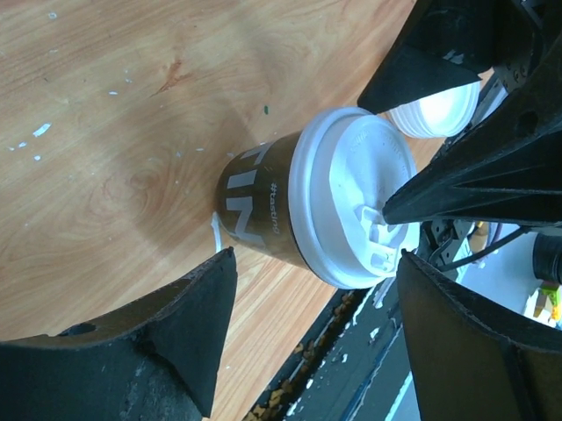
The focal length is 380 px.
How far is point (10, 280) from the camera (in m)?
0.169
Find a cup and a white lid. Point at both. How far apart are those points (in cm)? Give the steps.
Cup: at (304, 190), depth: about 15.9 cm
White lid: at (353, 161), depth: about 16.9 cm
Offset across the image: about 2.5 cm
Depth offset = 16.9 - 15.9 = 1.0 cm
Total distance = sqrt(offset across the image^2 + depth offset^2) = sqrt(2.5^2 + 1.0^2) = 2.7 cm
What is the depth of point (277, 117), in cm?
27.2
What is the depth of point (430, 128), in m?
0.348
